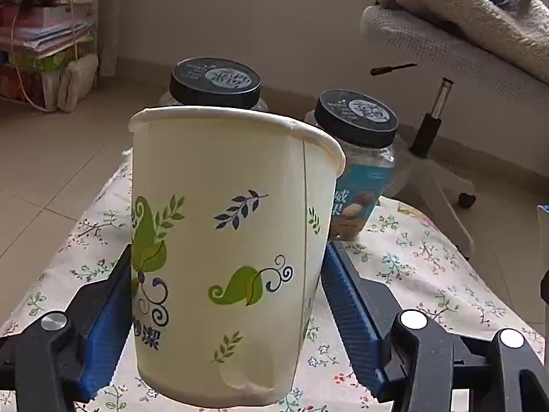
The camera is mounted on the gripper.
Operator: Would a 4 cm slot accommodate the paper cup widthwise?
Robot: No.
Operator: I'd like the distance from the camera to the paper cup.
Robot: About 8.5 cm.
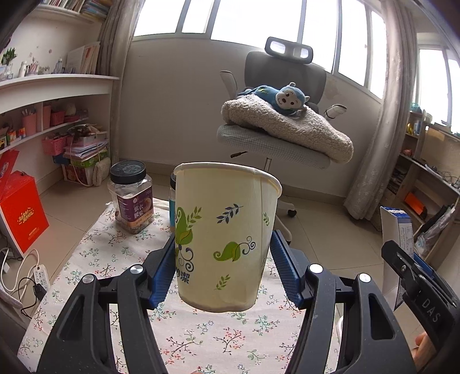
Operator: I'd like the distance from the camera to the paper cup @ <226, 204>.
Robot: About 8.5 cm.
